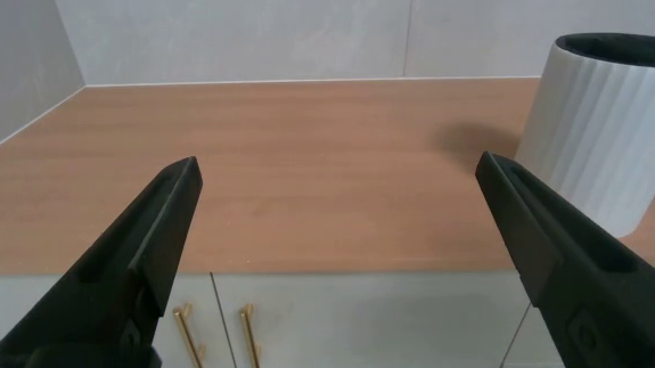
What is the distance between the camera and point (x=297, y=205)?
About 44.6 centimeters
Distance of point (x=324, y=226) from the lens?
About 41.6 centimeters
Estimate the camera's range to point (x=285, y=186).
About 48.1 centimeters
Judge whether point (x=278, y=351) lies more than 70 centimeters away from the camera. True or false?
False
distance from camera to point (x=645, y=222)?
About 42.3 centimeters
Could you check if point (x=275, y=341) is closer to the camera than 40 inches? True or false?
True
